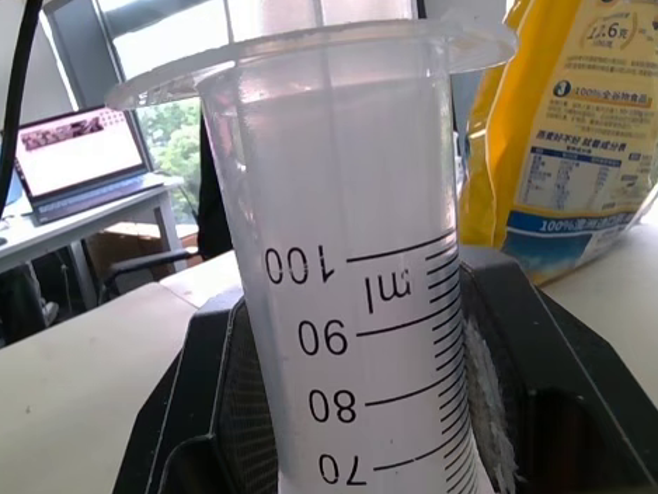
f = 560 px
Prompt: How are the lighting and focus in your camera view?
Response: The scene is brightly lit with daylight from the window, and the nearby markings are readable while the background is softer.

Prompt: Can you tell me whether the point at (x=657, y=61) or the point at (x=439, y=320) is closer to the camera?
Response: Going with the point at (x=439, y=320).

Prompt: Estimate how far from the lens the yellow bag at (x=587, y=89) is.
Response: I'd estimate 329 millimeters.

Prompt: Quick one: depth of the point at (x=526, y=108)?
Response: The depth is 341 millimeters.

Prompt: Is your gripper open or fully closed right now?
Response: It isn't fully closed, as its dark jaws are spread on either side of a clear plastic tube.

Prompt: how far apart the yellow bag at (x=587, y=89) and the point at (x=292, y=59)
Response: Estimated: 310 millimeters.

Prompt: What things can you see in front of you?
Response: I can see a translucent syringe barrel with black markings, a yellow and blue food bag, a laptop, pale desks, a chair and a window with greenery outside.

